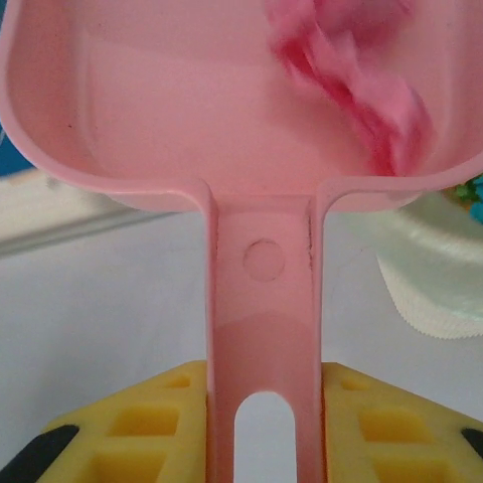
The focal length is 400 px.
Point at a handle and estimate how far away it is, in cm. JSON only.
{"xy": [266, 264], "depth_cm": 8.6}
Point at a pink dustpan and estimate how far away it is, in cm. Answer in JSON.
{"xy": [154, 105], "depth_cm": 13.0}
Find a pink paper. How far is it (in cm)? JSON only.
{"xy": [326, 40], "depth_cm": 12.6}
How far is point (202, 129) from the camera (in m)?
0.130
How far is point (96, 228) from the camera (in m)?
0.640
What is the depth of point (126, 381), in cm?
51.0
